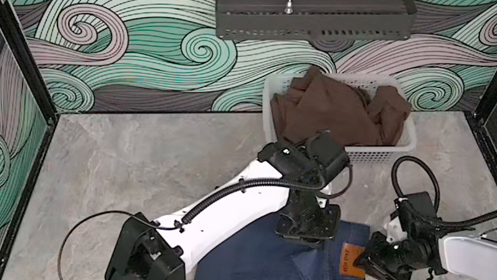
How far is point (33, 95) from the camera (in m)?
1.201
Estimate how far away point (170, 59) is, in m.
1.172
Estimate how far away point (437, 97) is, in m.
1.266
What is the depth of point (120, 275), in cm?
54.7
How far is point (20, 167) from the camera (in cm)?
114.0
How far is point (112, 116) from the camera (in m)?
1.257
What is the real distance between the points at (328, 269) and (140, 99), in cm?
68.1
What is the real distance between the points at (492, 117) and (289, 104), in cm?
59.6
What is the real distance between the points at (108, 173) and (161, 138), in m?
0.165
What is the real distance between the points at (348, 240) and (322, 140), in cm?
34.8
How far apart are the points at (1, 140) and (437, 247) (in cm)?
94.7
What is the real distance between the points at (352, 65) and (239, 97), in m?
0.313
